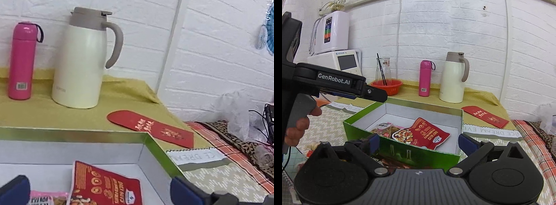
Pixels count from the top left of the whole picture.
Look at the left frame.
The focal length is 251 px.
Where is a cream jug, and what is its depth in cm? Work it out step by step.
Location: (84, 60)
Endpoints: (77, 108), (99, 10)
Size in pixels = √((99 − 77)² + (108 − 10)²) = 100 px
Physical size ≈ 26.2 cm
Depth = focal length × physical size ÷ size in pixels = 251 × 26.2 ÷ 100 = 65.8 cm
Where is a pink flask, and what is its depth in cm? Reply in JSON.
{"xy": [22, 61], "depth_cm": 59.4}
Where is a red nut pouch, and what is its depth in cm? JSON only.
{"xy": [106, 202], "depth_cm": 32.3}
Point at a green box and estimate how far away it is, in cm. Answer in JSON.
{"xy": [60, 134], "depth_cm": 38.6}
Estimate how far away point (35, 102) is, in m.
0.634
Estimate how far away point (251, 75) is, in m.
1.045
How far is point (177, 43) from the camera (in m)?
0.820
